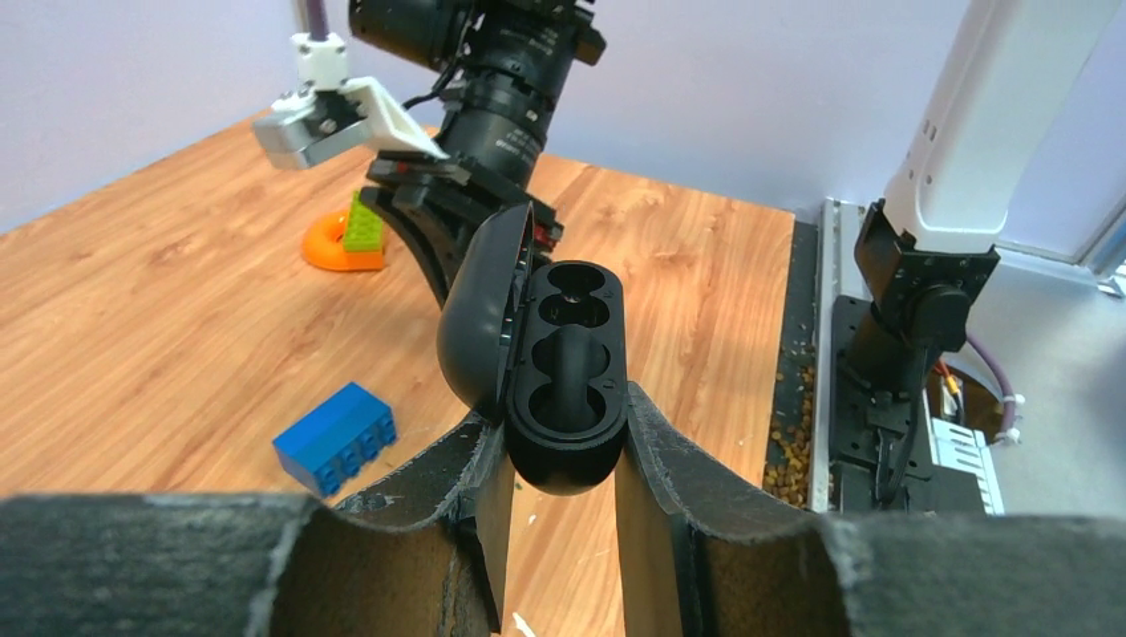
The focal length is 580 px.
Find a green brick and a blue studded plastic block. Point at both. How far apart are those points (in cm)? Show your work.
Green brick: pixel (357, 235), depth ≈ 52.4 cm
Blue studded plastic block: pixel (337, 438), depth ≈ 35.9 cm
Offset in the image plane ≈ 16.1 cm
Depth offset = 52.4 − 35.9 = 16.5 cm
Straight-line distance = √(offset in the image plane² + depth offset²) = √(16.1² + 16.5²) = 23.1 cm
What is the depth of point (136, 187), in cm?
60.6
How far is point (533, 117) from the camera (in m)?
0.318
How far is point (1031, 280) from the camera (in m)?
0.618
